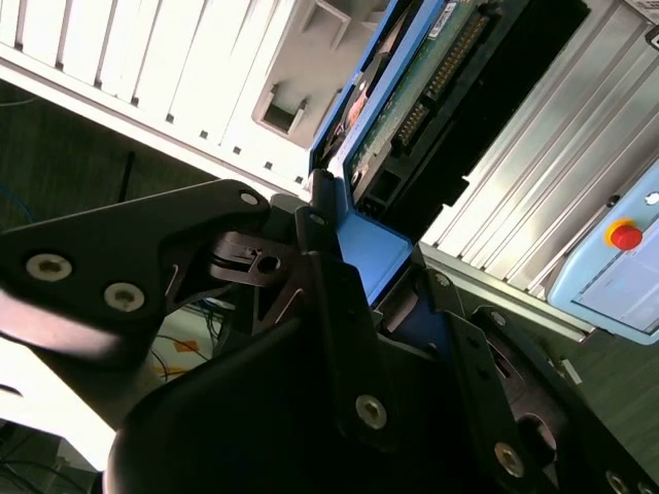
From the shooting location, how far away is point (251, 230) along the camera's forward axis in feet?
0.356

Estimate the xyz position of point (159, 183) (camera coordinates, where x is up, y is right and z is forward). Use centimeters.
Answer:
(20.4, -56.7, 135.7)

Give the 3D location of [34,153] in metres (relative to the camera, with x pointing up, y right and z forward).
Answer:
(0.296, -0.957, 1.310)

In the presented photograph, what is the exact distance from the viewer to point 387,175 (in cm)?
13.1

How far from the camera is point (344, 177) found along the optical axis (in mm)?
155

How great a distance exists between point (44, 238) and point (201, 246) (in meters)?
0.036

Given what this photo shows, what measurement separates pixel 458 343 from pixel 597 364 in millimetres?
2141

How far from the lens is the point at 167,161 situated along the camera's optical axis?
1319mm

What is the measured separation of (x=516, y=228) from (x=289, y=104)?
32.5 cm

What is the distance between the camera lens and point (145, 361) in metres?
0.073

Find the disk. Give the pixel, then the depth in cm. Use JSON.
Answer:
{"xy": [413, 98], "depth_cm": 12.7}

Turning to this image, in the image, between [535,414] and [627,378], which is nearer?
[535,414]

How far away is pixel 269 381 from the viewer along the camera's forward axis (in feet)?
0.232

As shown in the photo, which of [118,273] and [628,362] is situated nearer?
[118,273]

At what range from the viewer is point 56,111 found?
124.3cm

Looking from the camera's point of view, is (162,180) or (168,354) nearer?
(162,180)

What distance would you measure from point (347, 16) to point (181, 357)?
1444 millimetres

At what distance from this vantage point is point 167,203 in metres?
0.094
